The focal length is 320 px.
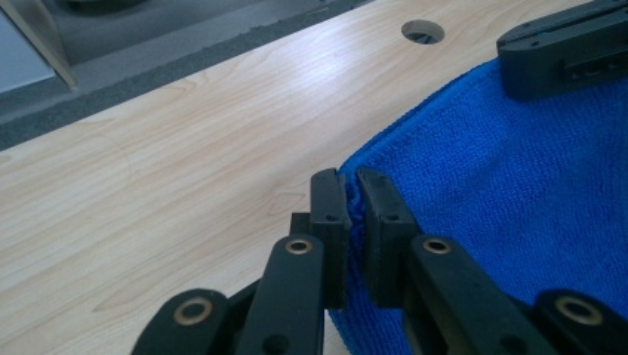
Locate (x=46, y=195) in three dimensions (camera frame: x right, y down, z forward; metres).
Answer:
(-0.211, 0.015, 0.251)

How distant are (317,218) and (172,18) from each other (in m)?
1.67

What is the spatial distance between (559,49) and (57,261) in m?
0.31

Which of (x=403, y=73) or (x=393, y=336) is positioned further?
(x=403, y=73)

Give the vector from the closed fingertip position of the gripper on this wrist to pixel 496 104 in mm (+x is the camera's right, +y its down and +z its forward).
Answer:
(56, -34, 1)

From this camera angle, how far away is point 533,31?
0.12m

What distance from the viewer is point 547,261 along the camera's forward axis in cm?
12.4

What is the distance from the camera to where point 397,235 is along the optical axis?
0.07 meters

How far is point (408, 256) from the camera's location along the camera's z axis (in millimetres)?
71

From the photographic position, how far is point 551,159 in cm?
11.9

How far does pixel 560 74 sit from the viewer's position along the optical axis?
0.12 meters

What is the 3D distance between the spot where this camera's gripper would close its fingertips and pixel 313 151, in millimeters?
162

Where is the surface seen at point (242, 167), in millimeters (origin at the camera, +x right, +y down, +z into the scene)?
(-59, -8, 264)

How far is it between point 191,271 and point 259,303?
18.3cm

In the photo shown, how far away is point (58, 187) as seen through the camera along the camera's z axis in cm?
25.6

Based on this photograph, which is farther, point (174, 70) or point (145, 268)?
point (174, 70)

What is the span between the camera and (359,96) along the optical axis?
30.8 centimetres

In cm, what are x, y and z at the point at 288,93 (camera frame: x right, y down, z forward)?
(-2.6, -8.1, 31.3)

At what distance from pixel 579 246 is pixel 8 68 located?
59.00 inches

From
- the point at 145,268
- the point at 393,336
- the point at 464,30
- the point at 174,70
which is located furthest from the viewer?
the point at 174,70

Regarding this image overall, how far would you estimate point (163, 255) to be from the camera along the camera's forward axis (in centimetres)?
22.3

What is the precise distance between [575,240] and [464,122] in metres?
0.07

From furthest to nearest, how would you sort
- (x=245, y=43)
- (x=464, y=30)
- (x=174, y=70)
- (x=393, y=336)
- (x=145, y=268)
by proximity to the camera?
1. (x=245, y=43)
2. (x=174, y=70)
3. (x=464, y=30)
4. (x=145, y=268)
5. (x=393, y=336)

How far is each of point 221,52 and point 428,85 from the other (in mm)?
1170

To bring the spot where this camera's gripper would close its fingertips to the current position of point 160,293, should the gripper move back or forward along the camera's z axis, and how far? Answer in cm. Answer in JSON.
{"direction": "forward", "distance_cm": 9.5}

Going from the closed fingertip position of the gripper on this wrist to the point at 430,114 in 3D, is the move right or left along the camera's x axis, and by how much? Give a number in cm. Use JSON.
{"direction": "right", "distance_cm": 2.9}

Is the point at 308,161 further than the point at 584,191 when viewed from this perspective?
Yes
